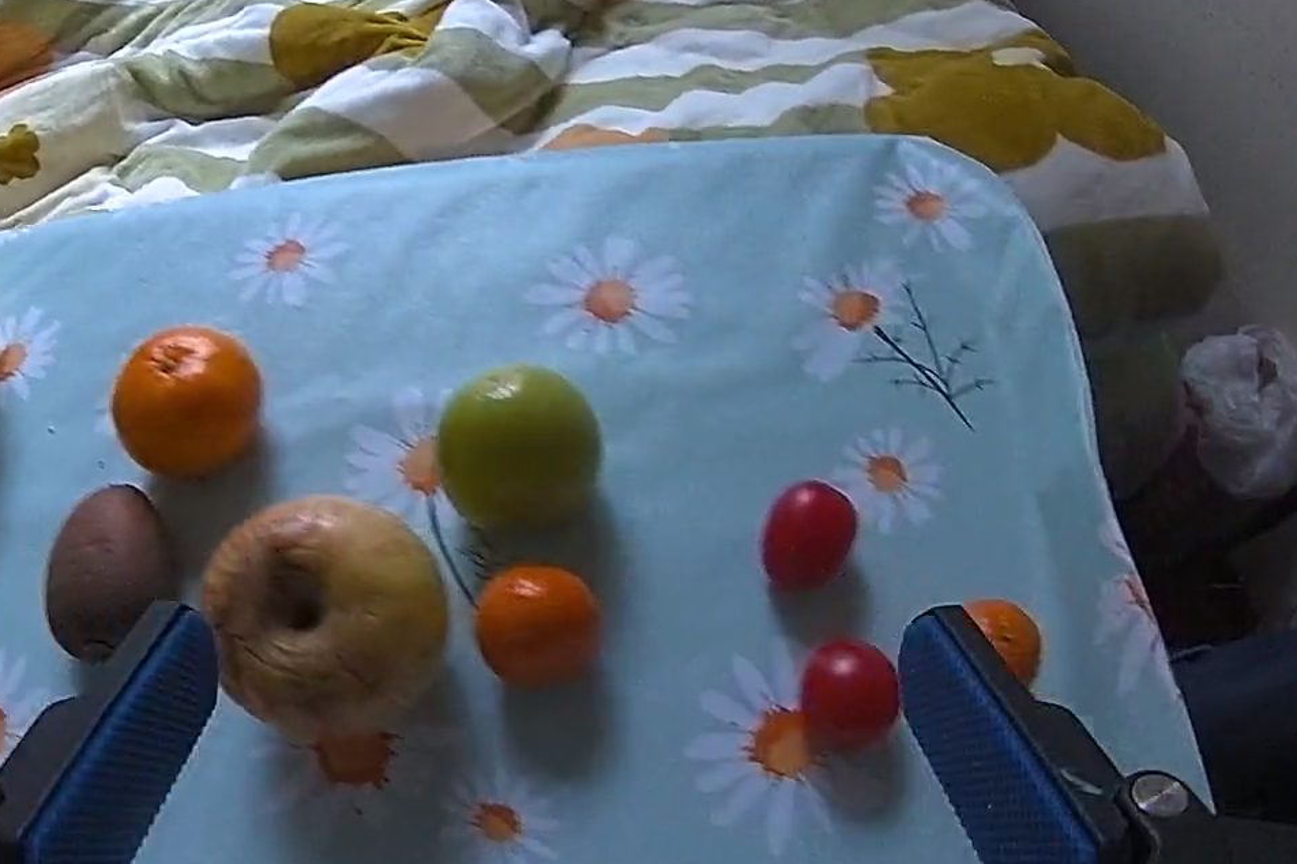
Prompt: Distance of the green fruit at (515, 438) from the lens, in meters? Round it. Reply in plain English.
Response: The camera sees the green fruit at (515, 438) at a depth of 0.25 meters.

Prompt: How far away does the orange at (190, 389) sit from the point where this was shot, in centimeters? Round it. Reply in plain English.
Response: The depth of the orange at (190, 389) is 27 centimeters.

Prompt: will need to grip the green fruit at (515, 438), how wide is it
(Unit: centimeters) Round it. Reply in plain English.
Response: The estimated width of the green fruit at (515, 438) is 5 centimeters.

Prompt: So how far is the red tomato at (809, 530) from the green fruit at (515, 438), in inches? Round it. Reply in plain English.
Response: The distance of the red tomato at (809, 530) from the green fruit at (515, 438) is about 4 inches.

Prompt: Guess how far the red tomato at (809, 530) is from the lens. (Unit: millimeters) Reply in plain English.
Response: In camera coordinates, the red tomato at (809, 530) has a depth of 246 millimeters.

